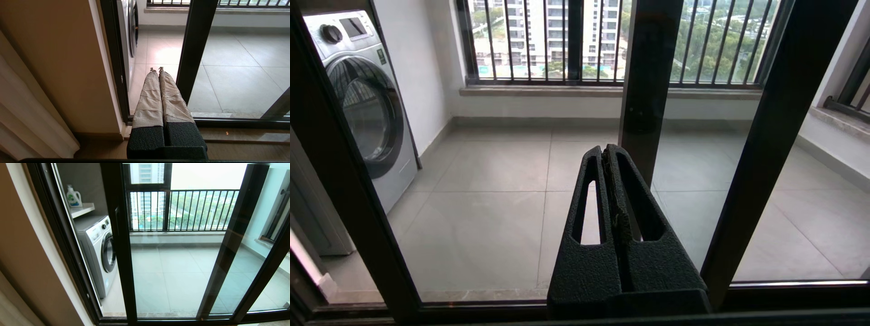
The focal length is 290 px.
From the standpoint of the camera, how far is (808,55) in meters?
0.425

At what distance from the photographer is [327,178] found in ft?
1.824
